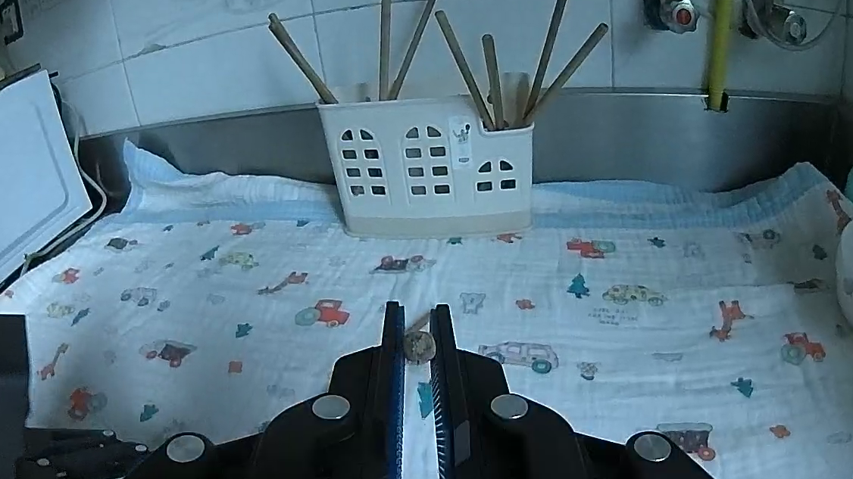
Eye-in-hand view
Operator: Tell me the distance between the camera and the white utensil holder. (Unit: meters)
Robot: 0.424 metres
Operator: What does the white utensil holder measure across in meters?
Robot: 0.187 metres
